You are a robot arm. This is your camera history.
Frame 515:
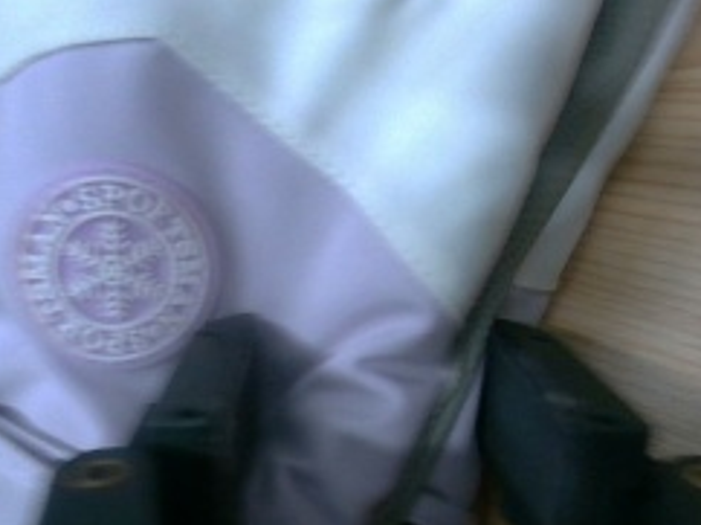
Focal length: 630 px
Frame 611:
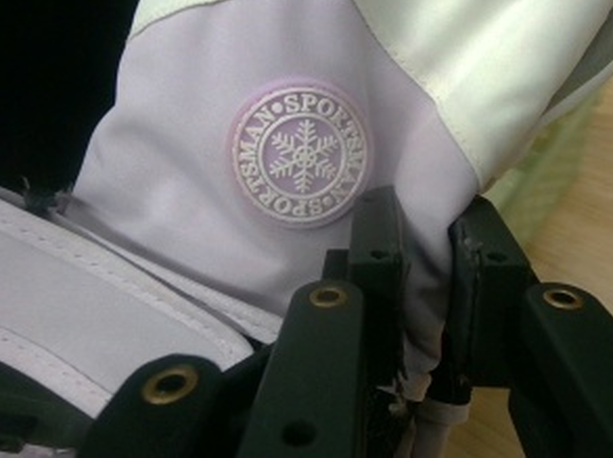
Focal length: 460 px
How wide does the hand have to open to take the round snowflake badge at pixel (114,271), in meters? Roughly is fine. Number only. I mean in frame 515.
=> 0.03
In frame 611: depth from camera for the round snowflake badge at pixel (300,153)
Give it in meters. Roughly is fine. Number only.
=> 0.09
